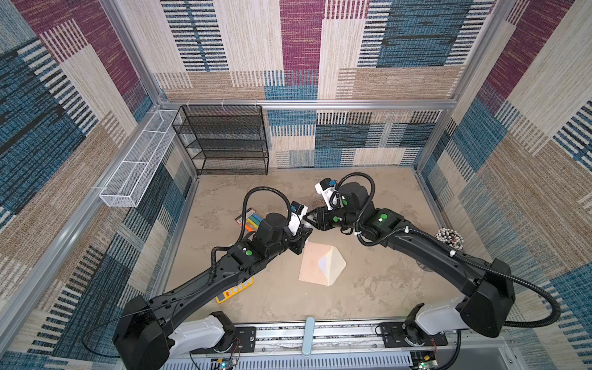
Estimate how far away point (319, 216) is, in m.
0.676
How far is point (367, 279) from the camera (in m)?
0.872
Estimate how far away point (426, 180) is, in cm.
121.0
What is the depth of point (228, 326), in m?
0.647
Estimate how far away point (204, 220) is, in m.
1.041
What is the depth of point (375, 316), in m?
0.794
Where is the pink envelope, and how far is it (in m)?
(322, 264), 0.910 m
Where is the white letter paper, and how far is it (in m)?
(324, 262), 0.915 m
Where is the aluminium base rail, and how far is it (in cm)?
(362, 343), 74.4 cm
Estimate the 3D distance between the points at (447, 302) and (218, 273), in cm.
53.8
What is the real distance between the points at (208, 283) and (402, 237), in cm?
42.3
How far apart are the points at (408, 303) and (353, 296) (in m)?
0.189
